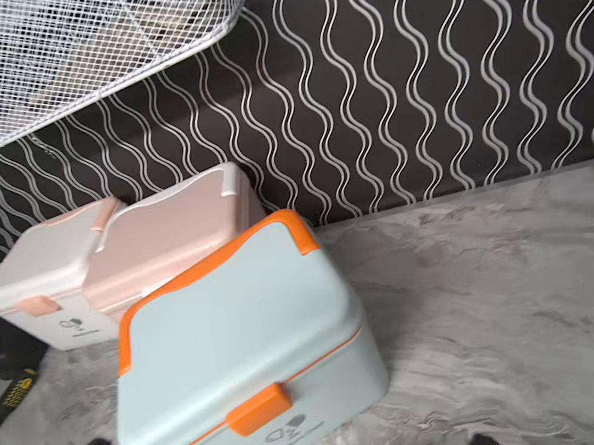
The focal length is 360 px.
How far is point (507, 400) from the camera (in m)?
0.324
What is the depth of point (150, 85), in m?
0.473
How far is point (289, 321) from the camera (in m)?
0.280
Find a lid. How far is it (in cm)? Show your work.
Position in the image: (260, 310)
Opposite edges: (118, 418), (337, 271)
Size in pixels = √((337 - 118)² + (418 - 271)²) = 264 px
Physical size ≈ 21.0 cm
Depth = focal length × physical size / size in pixels = 360 × 21.0 / 264 = 28.6 cm
